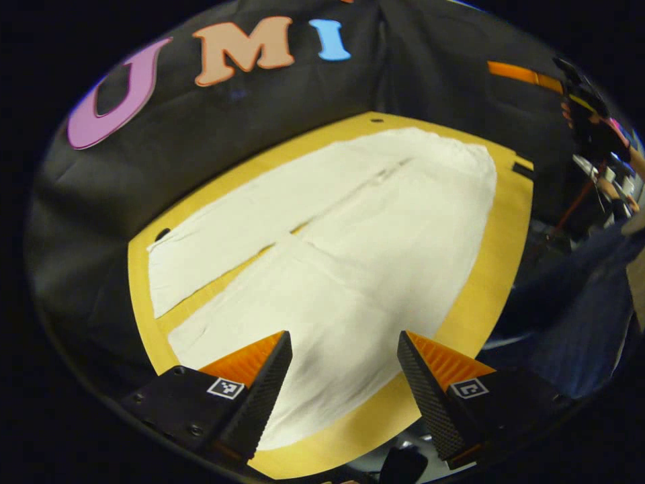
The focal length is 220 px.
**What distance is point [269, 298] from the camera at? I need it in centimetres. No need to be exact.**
27

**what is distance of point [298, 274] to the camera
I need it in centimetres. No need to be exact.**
29

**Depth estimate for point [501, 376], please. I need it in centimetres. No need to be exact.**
5

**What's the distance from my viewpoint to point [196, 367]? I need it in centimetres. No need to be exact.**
21

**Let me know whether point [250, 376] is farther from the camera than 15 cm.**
no

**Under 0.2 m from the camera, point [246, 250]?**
no

